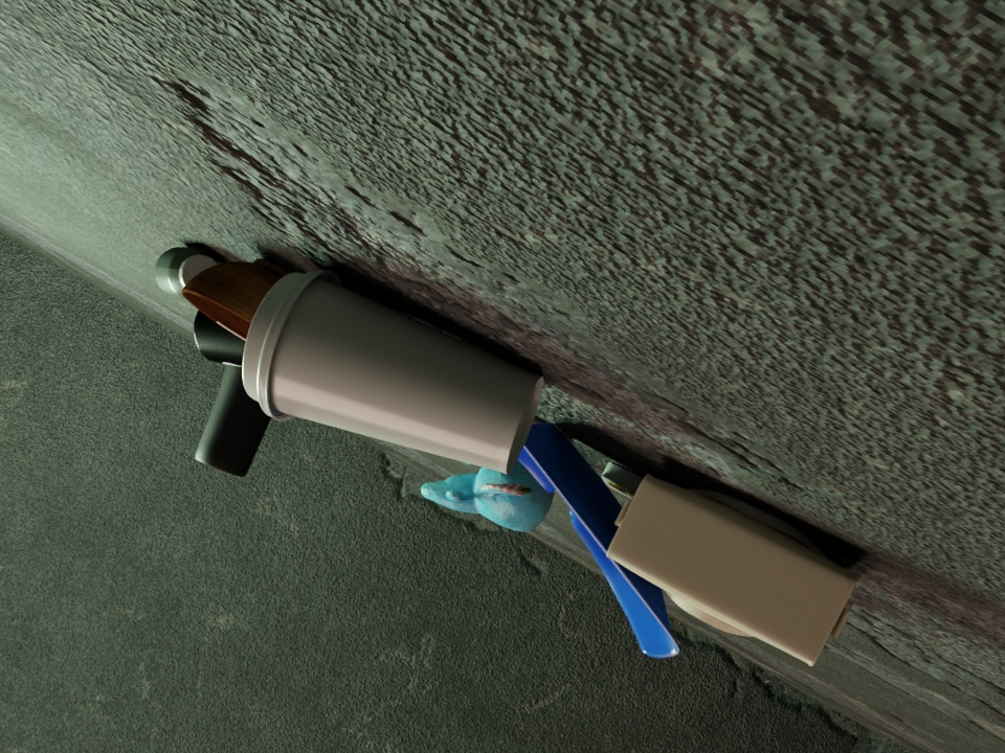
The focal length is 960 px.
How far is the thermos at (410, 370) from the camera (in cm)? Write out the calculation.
Edges: (250, 323), (522, 448)
Actual size parallel to the image plane ~ 24.1 cm
Apparent size = sqrt((522 - 250)**2 + (448 - 323)**2) = 299 px
Depth = focal length * actual size / apparent size = 960 * 24.1 / 299 = 77.4 cm
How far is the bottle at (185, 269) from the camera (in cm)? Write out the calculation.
Edges: (160, 287), (204, 251)
Actual size parallel to the image plane ~ 6.5 cm
Apparent size = sqrt((204 - 160)**2 + (287 - 251)**2) = 57 px
Depth = focal length * actual size / apparent size = 960 * 6.5 / 57 = 109.5 cm
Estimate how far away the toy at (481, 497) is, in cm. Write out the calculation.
Edges: (423, 483), (541, 522)
Actual size parallel to the image plane ~ 16.9 cm
Apparent size = sqrt((541 - 423)**2 + (522 - 483)**2) = 124 px
Depth = focal length * actual size / apparent size = 960 * 16.9 / 124 = 130.8 cm
